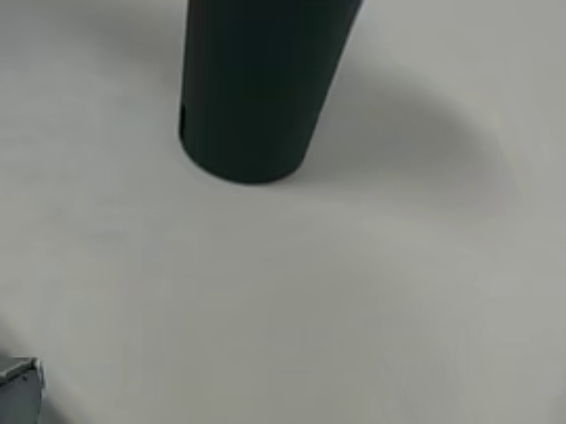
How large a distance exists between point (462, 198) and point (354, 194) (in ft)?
0.17

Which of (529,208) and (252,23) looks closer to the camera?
(252,23)

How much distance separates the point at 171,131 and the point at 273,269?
3.65 inches

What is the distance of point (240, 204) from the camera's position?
1.149 feet

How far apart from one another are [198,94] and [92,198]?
0.06 metres

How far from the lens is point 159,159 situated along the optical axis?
0.36 metres

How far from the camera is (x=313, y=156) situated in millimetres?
385

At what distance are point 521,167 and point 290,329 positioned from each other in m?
0.17

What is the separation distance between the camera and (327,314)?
0.31 m

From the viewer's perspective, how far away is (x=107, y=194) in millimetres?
339

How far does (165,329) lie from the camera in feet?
0.96

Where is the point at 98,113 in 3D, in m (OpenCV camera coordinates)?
(-0.085, -0.045, 0.379)

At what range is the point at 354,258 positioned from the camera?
0.34 metres

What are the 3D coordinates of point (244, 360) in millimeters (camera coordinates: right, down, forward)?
(-14, 53, 289)

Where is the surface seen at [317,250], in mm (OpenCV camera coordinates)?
(14, 16, 338)

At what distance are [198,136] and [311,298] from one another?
0.292 feet

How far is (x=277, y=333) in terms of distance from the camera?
301 mm

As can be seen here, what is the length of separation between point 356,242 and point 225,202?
2.27 inches

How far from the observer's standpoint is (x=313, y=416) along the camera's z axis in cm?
27.7
